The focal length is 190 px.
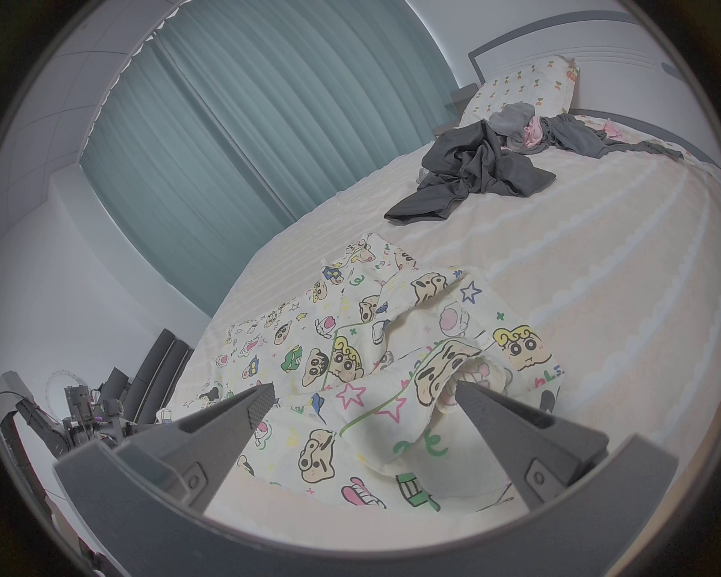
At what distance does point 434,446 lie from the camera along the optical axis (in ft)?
0.339

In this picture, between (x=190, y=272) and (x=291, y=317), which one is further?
(x=190, y=272)

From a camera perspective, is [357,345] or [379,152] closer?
[357,345]

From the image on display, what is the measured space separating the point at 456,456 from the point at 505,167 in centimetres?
40.2

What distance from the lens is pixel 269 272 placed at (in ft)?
2.331

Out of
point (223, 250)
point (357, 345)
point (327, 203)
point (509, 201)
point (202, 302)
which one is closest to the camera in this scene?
point (357, 345)

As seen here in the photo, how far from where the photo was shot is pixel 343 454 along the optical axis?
0.121m

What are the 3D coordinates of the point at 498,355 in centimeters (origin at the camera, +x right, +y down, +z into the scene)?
(11.6, 5.6, 13.6)

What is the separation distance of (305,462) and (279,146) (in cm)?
164.0

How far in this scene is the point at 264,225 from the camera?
1.483 m

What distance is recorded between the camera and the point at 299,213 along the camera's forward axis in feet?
4.788

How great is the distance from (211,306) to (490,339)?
2.589 meters

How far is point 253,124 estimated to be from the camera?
39.87 inches

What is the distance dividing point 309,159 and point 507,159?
136.6cm

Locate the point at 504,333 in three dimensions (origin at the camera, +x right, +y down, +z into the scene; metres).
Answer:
(0.124, 0.038, 0.141)

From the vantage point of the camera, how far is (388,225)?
41.0 centimetres

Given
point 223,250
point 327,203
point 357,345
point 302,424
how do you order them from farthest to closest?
point 223,250
point 327,203
point 357,345
point 302,424

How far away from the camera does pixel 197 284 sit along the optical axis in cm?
172.3

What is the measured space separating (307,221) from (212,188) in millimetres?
1035

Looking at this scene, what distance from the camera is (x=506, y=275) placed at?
0.599ft

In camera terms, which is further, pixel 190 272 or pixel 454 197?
pixel 190 272

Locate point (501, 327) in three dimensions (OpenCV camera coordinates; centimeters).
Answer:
(12.4, 3.4, 14.5)

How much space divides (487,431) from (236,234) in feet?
6.263
